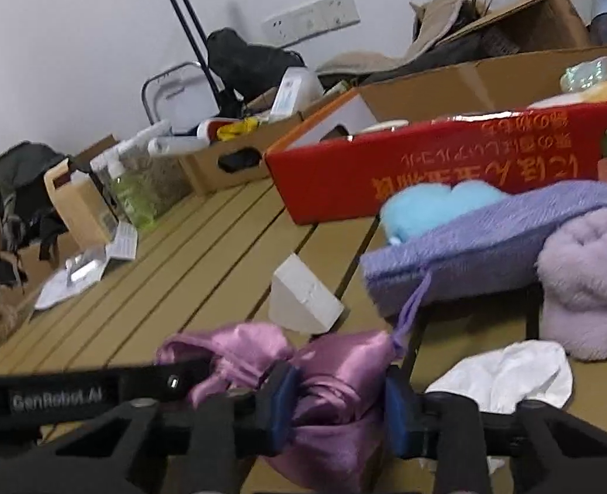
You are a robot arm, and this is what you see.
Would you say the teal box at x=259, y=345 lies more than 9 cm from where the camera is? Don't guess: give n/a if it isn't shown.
n/a

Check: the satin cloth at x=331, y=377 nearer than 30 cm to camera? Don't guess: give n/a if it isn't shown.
yes

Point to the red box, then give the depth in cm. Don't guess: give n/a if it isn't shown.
x=454, y=159, 28.0 cm

